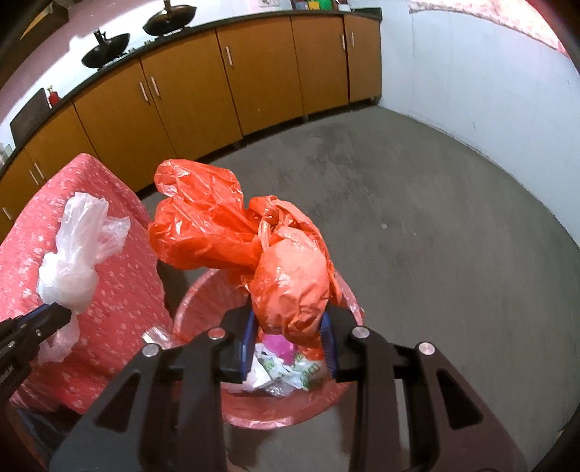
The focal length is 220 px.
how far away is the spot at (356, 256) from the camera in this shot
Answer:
0.638 m
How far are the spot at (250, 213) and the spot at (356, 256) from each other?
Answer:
0.579 m
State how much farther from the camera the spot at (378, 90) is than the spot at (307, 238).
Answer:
1.248 m
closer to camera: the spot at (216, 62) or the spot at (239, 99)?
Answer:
the spot at (216, 62)
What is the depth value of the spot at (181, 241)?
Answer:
0.086 m
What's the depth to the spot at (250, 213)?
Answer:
0.106 m
